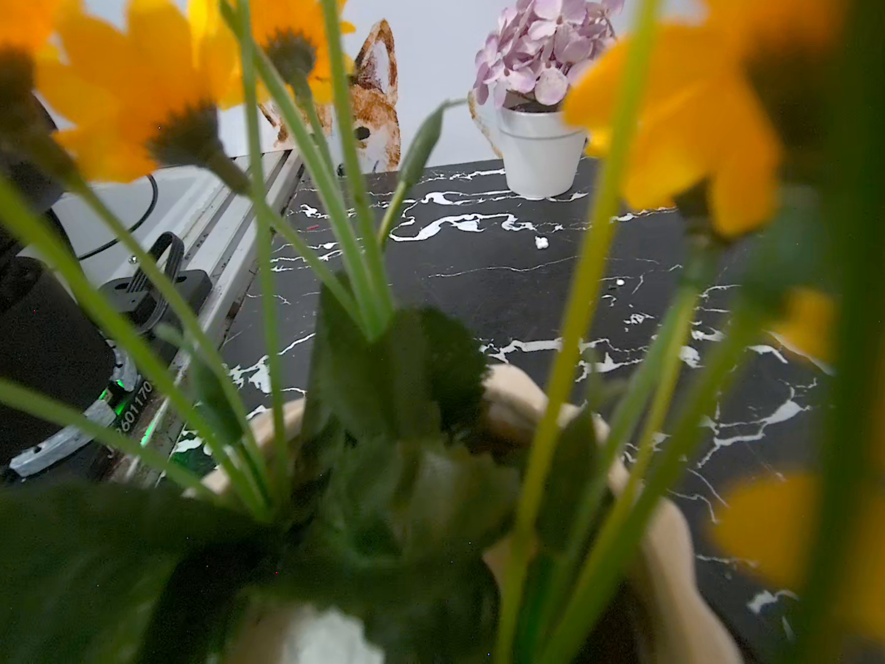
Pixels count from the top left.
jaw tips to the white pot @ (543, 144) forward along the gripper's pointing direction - 23 centimeters
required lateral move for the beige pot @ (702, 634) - right
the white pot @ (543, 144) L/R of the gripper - right
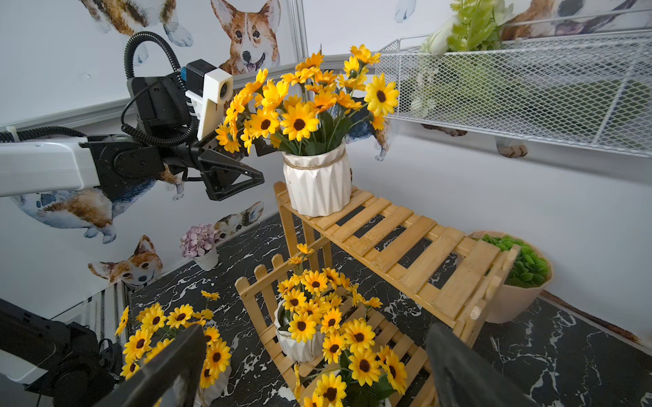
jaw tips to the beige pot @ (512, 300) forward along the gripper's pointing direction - 22 centimeters
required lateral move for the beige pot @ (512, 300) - right
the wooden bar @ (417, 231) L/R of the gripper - right
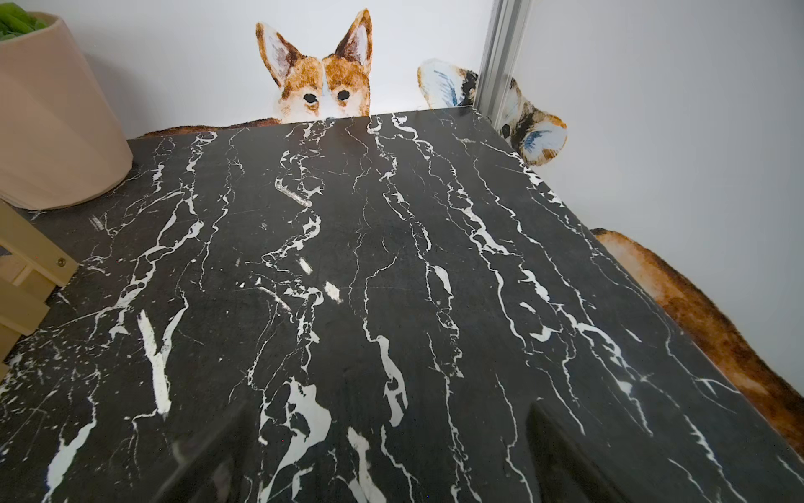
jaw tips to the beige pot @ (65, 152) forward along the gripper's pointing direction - 19 centimeters
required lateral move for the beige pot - left
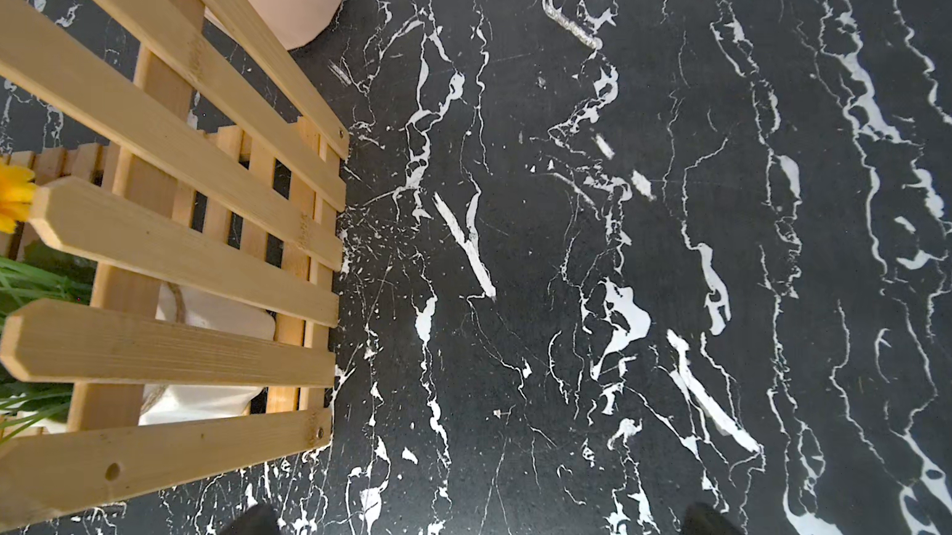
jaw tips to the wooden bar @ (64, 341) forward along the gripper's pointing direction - 4 centimeters
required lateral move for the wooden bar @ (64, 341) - left
